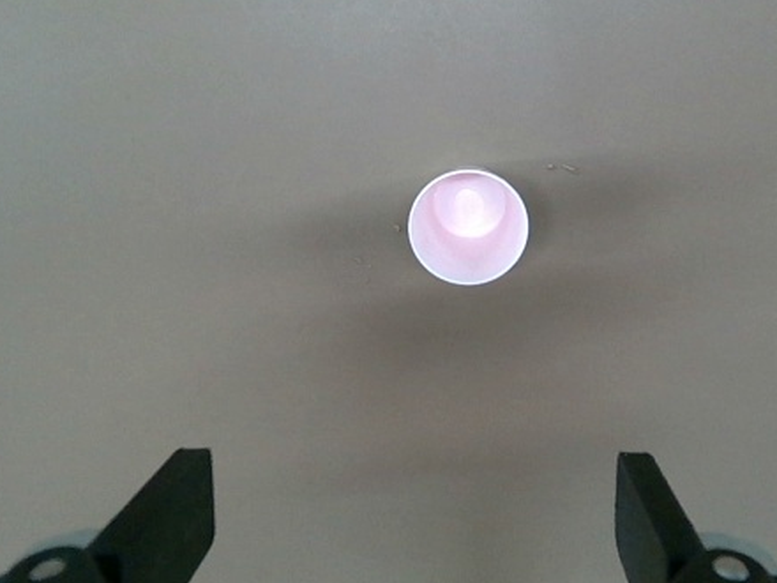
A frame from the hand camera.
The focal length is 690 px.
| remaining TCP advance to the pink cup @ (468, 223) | 35.9 centimetres |
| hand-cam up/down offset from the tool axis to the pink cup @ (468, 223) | 2.0 centimetres up |
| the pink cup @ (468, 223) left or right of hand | right |
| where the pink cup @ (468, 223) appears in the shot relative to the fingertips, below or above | above |
